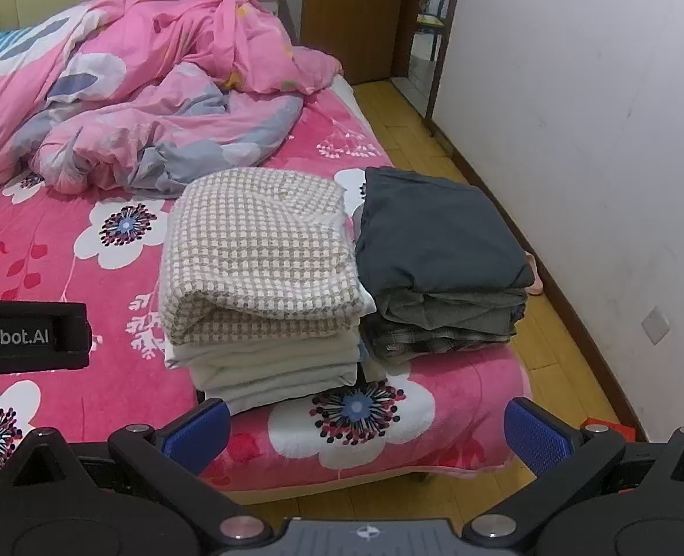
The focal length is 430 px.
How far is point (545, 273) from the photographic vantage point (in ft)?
4.86

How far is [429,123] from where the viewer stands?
7.427 feet

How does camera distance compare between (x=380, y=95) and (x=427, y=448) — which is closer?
(x=427, y=448)

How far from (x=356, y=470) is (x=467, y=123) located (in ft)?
5.74

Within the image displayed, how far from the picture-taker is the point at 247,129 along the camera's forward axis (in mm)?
988

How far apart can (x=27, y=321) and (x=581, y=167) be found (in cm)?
146.1

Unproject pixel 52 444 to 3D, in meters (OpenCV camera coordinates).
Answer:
(-0.062, 0.034, 0.071)

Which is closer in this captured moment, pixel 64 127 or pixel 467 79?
pixel 64 127

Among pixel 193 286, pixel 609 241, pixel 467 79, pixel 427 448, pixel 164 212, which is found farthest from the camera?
pixel 467 79

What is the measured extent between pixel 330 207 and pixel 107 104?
2.840 feet

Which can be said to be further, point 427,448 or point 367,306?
point 427,448

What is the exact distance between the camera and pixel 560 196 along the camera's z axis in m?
1.34

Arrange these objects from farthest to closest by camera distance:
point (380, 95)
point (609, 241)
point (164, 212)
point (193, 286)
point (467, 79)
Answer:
point (380, 95) > point (467, 79) > point (609, 241) > point (164, 212) > point (193, 286)

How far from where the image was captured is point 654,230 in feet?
3.12

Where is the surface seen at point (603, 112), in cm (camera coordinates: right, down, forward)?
(78.6, -51.7, 106.2)

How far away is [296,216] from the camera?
55.4 cm

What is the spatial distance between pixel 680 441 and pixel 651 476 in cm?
2.1

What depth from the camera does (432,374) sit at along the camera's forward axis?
2.041 ft

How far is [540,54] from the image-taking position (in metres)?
1.28

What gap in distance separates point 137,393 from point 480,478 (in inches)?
32.89

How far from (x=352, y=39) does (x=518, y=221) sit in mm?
1665

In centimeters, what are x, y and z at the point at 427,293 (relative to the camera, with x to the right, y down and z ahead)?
(10.7, 1.9, 52.8)

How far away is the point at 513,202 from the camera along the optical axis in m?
1.63
